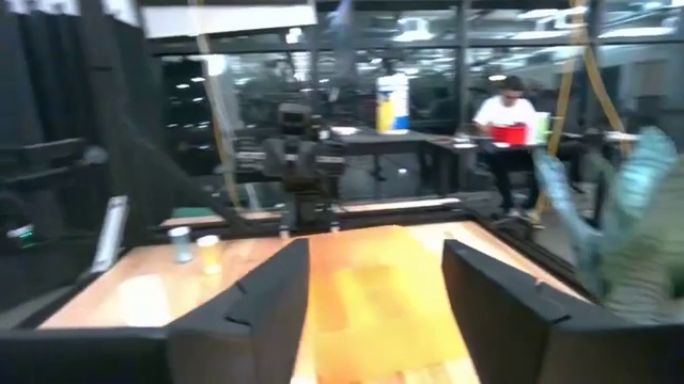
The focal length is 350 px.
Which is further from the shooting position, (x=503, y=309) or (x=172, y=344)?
(x=503, y=309)

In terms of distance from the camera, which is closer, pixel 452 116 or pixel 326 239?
pixel 326 239

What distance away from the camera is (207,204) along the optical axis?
2.337 ft

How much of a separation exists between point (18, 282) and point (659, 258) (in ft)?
7.661

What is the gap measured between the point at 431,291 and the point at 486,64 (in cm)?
348.2

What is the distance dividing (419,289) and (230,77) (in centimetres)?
300.8

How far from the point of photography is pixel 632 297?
0.782ft

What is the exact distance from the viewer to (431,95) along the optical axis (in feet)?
11.336

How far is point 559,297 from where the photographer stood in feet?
0.221

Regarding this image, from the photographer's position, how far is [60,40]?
6.639 ft

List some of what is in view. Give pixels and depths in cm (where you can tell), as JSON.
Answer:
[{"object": "basket", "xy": [374, 278], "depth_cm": 53.7}, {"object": "person", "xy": [512, 118]}]

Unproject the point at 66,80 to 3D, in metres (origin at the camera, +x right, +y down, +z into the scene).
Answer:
(-1.711, -0.684, 2.081)

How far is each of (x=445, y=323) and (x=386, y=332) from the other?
0.204 ft

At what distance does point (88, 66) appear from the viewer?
0.621 metres

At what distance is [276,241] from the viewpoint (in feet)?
2.332

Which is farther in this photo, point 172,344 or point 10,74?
point 10,74

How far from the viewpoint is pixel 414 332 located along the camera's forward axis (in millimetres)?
332

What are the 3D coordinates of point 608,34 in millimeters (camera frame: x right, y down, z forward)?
(2562, -1556, 3361)
